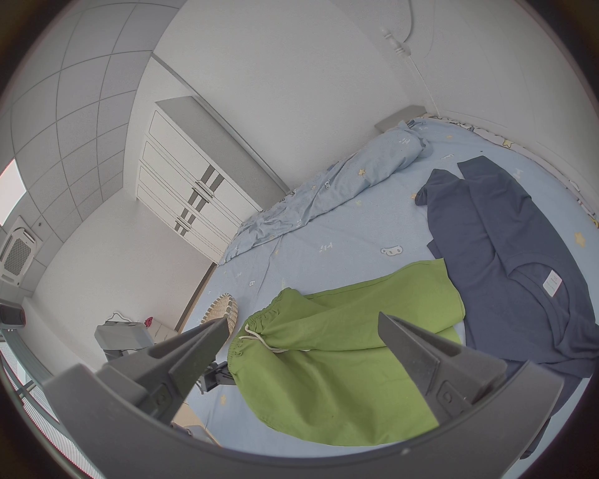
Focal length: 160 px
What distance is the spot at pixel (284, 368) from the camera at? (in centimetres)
about 27 cm
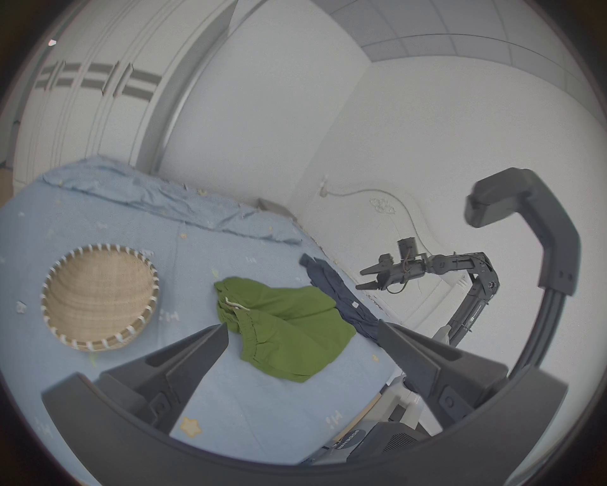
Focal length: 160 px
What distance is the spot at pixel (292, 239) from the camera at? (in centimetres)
about 110 cm
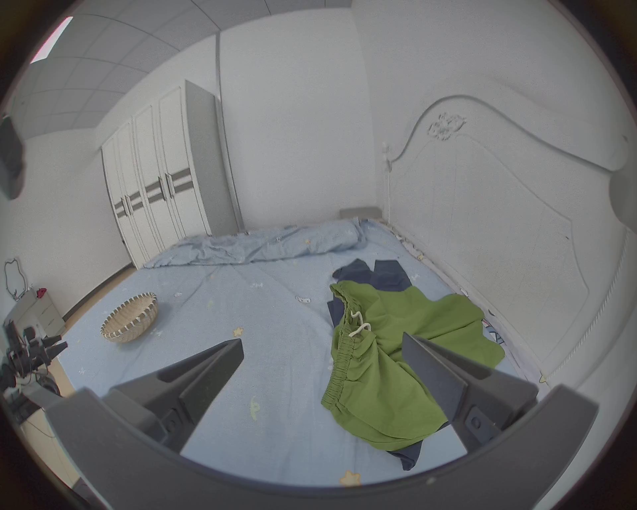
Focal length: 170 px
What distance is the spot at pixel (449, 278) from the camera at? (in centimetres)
about 54 cm
